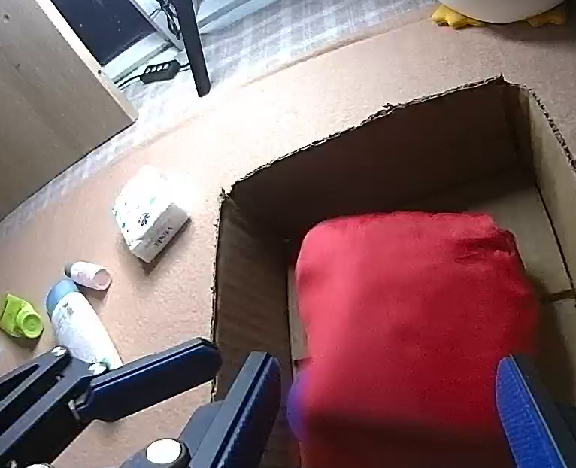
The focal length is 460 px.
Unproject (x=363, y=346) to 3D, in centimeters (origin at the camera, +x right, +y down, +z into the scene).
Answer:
(2.7, 4.2, 16.7)

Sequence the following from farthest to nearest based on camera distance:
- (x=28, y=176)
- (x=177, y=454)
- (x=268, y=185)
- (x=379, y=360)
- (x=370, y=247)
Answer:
(x=28, y=176)
(x=268, y=185)
(x=370, y=247)
(x=379, y=360)
(x=177, y=454)

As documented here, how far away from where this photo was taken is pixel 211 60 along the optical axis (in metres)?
0.489

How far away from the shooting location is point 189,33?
1.403 feet

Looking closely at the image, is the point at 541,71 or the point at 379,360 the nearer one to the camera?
the point at 379,360

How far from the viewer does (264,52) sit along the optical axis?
43.8cm

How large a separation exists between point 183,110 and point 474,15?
0.300 metres

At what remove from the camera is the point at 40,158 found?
0.568 meters

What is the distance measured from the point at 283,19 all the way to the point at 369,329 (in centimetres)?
38.9

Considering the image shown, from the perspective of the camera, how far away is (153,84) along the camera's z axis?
54.6 cm

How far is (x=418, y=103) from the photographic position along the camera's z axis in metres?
0.207

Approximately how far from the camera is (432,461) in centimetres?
15.3

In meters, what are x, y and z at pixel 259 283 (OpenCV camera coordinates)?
(-0.016, 0.027, 0.256)

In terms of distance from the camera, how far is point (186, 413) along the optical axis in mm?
284

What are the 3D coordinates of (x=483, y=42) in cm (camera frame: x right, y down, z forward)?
(13.4, -13.9, 29.1)

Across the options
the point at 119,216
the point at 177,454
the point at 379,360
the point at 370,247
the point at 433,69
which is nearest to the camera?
the point at 177,454

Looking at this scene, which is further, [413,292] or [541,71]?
[541,71]

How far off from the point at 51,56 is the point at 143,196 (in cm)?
24.4

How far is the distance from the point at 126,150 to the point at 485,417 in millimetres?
450

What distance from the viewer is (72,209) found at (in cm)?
50.8

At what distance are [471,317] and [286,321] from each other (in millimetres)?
123

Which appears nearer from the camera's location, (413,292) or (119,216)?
(413,292)

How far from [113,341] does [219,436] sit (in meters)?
0.306
